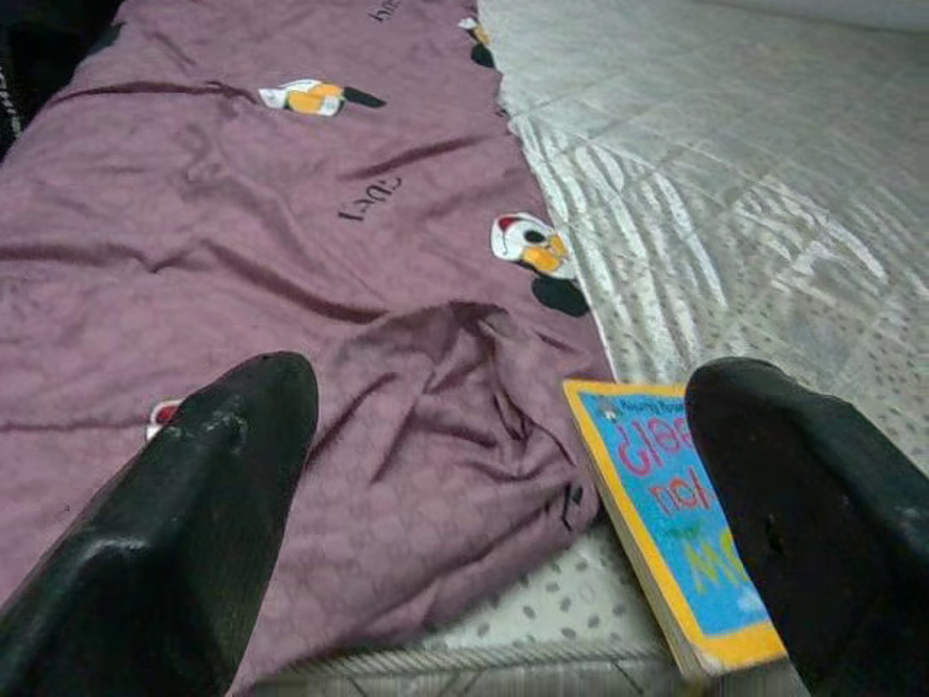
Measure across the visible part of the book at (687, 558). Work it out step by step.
Physical span ≈ 18.4 cm
Endpoints: (620, 385), (731, 670)
Span in the image = √((731 - 620)² + (670 - 385)²) = 306 px
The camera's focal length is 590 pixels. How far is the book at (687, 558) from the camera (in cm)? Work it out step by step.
Depth = focal length × physical span / span in the image = 590 × 18.4 / 306 = 35.5 cm
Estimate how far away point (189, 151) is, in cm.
53.9
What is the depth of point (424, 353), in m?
0.373
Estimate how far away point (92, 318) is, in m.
0.386
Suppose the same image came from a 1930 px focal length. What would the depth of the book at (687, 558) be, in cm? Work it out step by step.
Depth = focal length × physical span / span in the image = 1930 × 18.4 / 306 = 116.1 cm
